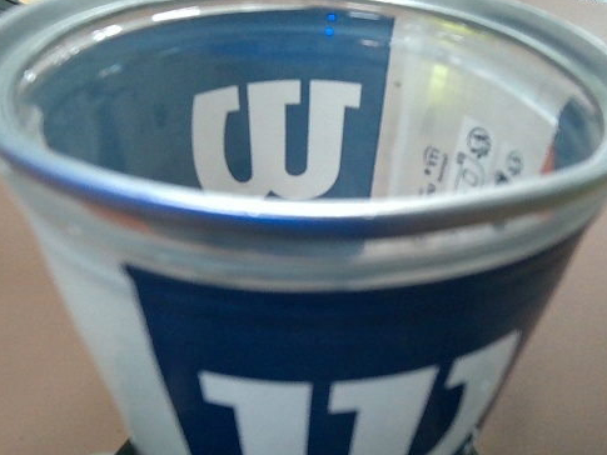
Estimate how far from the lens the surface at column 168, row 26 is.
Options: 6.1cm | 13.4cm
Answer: 13.4cm
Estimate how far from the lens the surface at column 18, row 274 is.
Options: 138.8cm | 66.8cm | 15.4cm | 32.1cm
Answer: 32.1cm
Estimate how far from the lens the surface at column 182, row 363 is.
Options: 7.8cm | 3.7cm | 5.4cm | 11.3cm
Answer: 7.8cm
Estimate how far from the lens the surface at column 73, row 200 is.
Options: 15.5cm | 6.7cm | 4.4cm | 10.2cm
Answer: 6.7cm
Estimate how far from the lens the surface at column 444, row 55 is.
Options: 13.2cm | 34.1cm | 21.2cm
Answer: 13.2cm
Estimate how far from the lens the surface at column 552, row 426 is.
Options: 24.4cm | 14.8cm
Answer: 24.4cm
